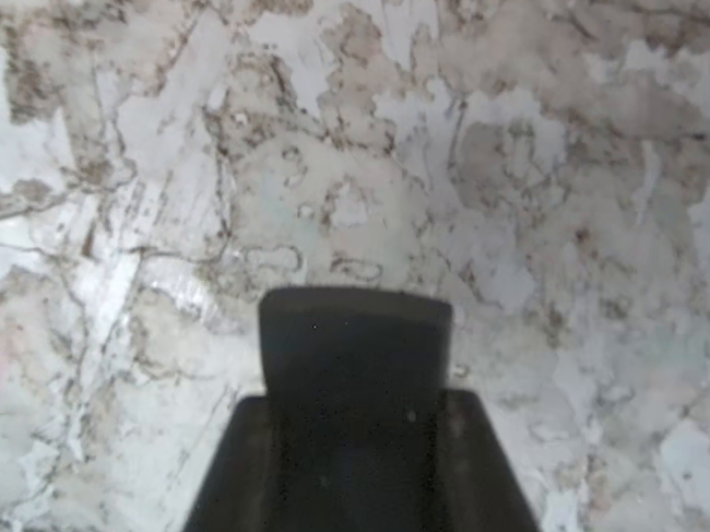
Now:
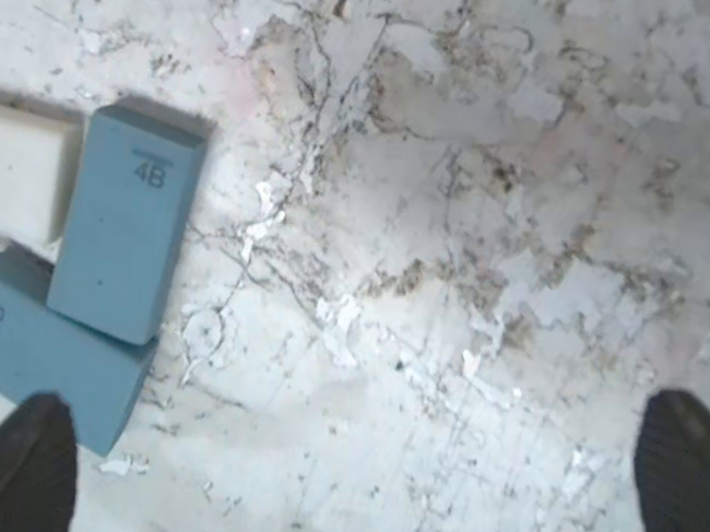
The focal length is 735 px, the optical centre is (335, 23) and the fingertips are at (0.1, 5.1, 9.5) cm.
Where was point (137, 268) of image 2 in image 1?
out of view
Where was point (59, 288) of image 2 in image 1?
out of view
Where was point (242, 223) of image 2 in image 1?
[8, 505]
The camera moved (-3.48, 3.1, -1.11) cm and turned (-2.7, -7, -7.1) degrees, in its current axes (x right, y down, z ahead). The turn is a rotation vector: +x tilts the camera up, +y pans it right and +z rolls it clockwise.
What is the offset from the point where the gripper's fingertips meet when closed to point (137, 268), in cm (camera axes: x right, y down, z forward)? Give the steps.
In image 1: out of view, so can't triangulate
Depth by eye: about 16.1 cm
Right of the camera: about -4.4 cm
Down from the camera: about 5.0 cm
From the fingertips = (right, down, depth) - fingertips = (-4.4, 5.0, 16.1) - (0.1, 5.1, 9.5) = (-4.5, -0.1, 6.6) cm
If I closed now, would that point be between the fingertips? no
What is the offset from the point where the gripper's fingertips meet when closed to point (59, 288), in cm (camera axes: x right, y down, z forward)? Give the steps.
In image 1: out of view, so can't triangulate
Depth by eye: about 16.5 cm
Right of the camera: about -6.2 cm
Down from the camera: about 5.6 cm
From the fingertips = (right, down, depth) - fingertips = (-6.2, 5.6, 16.5) - (0.1, 5.1, 9.5) = (-6.3, 0.5, 7.0) cm
If I closed now, would that point be between the fingertips? no
